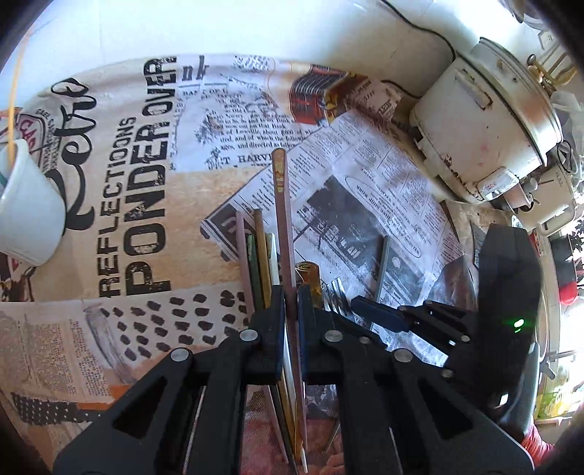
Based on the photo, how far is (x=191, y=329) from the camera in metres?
0.150

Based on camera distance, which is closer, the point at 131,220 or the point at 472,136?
the point at 131,220

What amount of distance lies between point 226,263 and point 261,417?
13.4cm

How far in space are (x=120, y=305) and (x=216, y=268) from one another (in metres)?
0.092

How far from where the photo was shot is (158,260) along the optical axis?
160mm

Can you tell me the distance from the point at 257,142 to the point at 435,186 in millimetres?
293

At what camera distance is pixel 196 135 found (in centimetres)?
21.4

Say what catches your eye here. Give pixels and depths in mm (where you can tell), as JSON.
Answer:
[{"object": "newspaper-print cloth", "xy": [153, 205], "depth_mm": 174}, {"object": "white rice cooker", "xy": [485, 121]}, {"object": "wooden board", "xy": [464, 219], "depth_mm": 293}, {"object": "mauve chopstick", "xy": [283, 219]}]

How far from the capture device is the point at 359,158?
0.914ft

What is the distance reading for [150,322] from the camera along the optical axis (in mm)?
140

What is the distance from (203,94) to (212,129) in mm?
77

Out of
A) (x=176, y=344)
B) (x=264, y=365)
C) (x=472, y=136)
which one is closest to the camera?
(x=264, y=365)

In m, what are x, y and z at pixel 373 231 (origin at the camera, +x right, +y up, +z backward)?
(0.089, 0.004, -0.237)

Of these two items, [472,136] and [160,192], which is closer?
[160,192]

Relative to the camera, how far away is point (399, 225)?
0.836ft

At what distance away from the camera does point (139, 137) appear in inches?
7.48

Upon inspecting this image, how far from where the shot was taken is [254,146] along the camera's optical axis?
0.230 m

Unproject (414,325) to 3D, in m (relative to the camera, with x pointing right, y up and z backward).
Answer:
(0.096, -0.071, -0.149)
